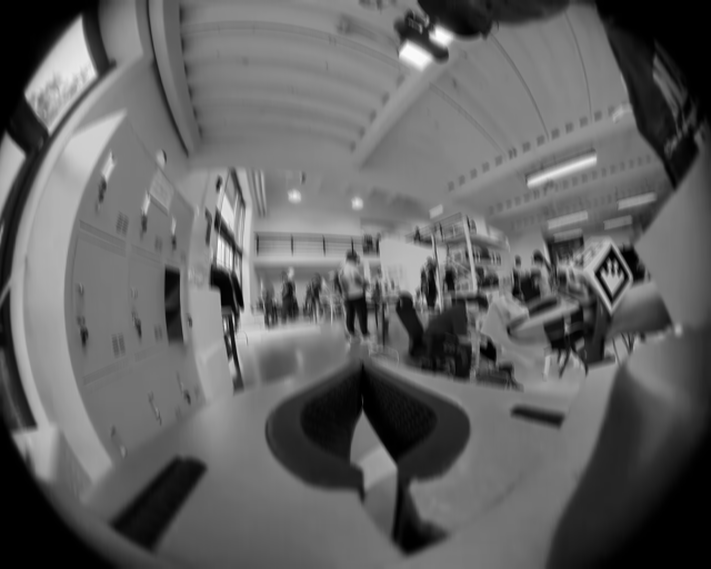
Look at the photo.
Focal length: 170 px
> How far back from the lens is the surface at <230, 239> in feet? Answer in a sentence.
It's 11.2 ft away.
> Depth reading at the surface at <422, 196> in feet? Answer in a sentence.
That's 7.9 ft.
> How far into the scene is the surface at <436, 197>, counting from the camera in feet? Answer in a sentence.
That's 8.3 ft.
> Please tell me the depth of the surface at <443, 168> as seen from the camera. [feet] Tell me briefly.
6.7 ft, roughly.
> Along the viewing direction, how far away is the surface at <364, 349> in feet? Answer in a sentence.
It's 7.9 ft away.
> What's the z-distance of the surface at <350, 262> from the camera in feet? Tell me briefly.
Depth: 9.5 ft.
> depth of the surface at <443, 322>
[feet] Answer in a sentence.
The camera is 5.3 ft from the surface at <443, 322>.
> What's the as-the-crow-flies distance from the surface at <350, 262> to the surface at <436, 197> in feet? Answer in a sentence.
I get 6.1 ft.
